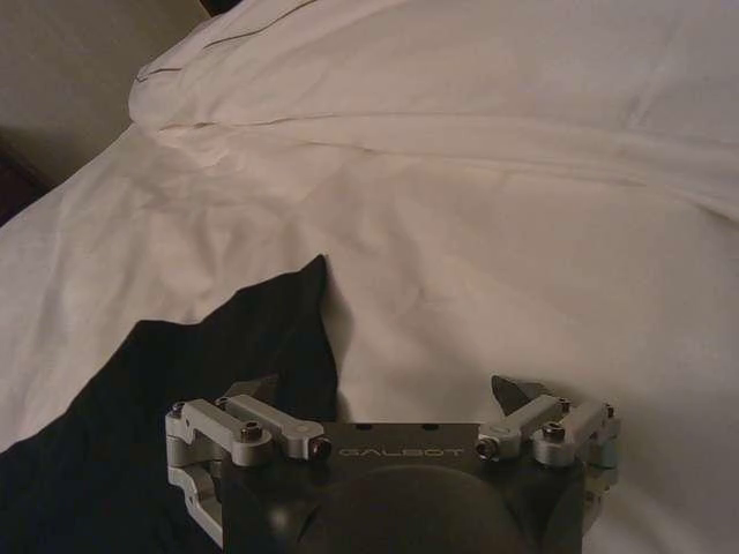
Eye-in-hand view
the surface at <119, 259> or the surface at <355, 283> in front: The surface at <355, 283>
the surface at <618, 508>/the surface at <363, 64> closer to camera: The surface at <618, 508>
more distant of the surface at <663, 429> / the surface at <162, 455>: The surface at <162, 455>
